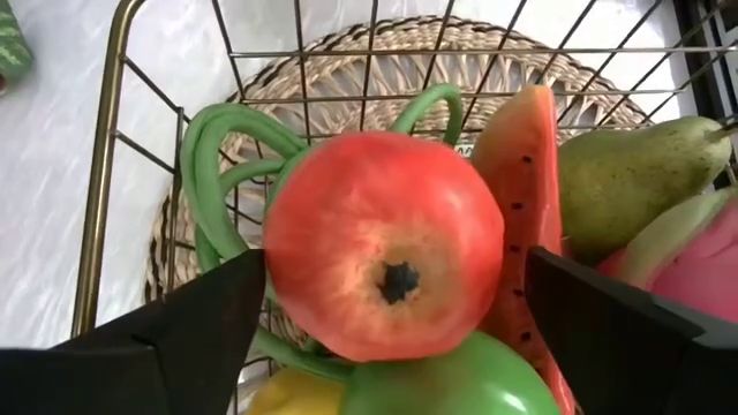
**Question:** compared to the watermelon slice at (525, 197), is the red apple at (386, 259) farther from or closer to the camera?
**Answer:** closer

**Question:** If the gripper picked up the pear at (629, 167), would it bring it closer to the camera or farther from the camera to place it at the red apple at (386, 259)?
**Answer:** closer

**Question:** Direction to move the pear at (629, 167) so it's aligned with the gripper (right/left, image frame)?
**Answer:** left

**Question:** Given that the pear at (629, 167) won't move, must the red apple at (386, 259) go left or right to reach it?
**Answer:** right

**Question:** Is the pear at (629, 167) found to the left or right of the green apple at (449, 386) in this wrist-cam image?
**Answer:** right

